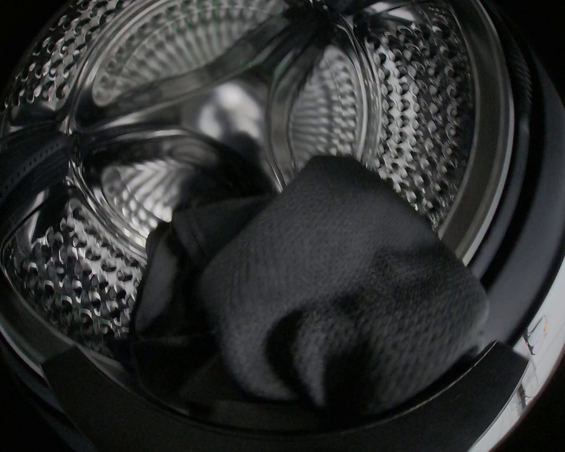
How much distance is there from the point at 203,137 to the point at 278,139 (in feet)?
0.301

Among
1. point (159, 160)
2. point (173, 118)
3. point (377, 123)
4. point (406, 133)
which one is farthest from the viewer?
point (377, 123)

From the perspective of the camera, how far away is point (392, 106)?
179 millimetres

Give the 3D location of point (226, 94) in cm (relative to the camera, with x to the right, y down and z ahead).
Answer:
(-6.0, -14.3, 12.9)

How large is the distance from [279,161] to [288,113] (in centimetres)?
6.4

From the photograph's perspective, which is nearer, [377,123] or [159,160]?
[159,160]

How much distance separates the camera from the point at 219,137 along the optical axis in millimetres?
157

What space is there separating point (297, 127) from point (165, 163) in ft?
0.589

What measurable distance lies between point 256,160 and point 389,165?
0.752 ft

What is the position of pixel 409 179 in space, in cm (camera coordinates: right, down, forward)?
(20.4, -7.4, 19.3)

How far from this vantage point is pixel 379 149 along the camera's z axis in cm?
23.7

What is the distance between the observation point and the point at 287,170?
20.8cm

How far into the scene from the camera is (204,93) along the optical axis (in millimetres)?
121

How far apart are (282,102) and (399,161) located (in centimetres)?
21.0

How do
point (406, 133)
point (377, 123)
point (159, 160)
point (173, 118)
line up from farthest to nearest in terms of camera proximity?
point (377, 123)
point (406, 133)
point (159, 160)
point (173, 118)

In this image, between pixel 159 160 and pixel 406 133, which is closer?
pixel 159 160

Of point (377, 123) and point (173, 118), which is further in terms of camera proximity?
point (377, 123)

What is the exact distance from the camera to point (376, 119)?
0.699 feet

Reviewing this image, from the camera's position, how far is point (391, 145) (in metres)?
0.213

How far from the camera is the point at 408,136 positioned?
0.180 metres

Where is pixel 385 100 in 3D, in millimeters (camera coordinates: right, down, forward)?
(181, -218, 183)

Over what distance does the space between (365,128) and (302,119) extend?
13.7 centimetres

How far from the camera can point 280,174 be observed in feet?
0.673
